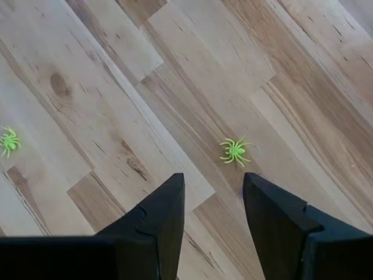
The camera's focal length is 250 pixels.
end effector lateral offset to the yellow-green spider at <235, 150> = right by 34 mm
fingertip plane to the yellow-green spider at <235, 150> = 148 mm
